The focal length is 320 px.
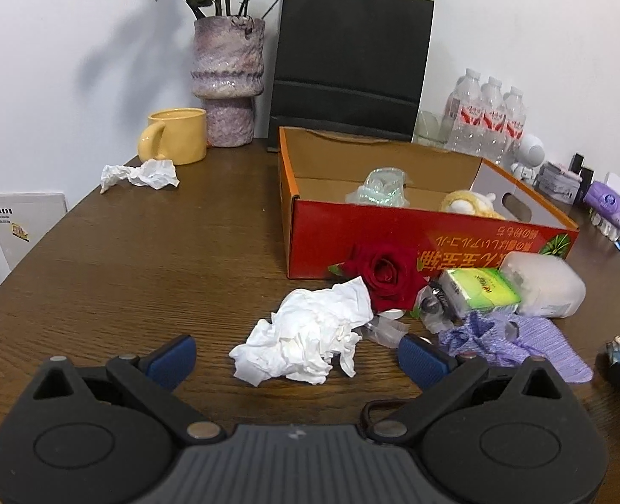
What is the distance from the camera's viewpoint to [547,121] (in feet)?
1.97

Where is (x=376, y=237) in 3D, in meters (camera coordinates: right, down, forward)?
(0.050, -0.011, 0.237)

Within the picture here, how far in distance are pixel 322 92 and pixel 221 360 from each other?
461mm

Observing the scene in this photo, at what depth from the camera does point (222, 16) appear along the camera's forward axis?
39.7 cm

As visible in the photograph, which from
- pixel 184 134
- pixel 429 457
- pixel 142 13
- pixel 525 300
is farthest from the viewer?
pixel 142 13

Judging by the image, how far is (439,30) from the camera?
50.8cm

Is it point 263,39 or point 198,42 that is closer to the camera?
point 198,42

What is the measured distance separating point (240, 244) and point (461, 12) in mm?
664

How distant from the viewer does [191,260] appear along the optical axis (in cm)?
26.2

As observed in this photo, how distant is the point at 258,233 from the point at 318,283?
0.09m

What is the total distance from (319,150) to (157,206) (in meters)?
0.22

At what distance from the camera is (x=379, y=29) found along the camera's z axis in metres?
0.43

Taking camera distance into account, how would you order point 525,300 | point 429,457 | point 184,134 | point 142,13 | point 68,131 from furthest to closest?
point 68,131 → point 142,13 → point 184,134 → point 525,300 → point 429,457

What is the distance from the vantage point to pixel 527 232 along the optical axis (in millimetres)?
255

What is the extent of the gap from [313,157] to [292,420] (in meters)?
0.35

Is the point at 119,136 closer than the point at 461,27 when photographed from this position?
No

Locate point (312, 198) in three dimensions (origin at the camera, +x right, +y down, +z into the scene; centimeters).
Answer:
(0.3, -6.5, 38.7)

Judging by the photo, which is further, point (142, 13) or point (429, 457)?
point (142, 13)

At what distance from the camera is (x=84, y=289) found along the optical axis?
21.2cm

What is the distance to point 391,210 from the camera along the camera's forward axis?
0.22 m

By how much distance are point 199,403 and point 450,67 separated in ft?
2.37

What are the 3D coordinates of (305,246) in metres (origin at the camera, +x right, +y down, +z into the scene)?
(-0.003, -0.004, 0.236)

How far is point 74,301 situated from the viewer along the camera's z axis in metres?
0.20
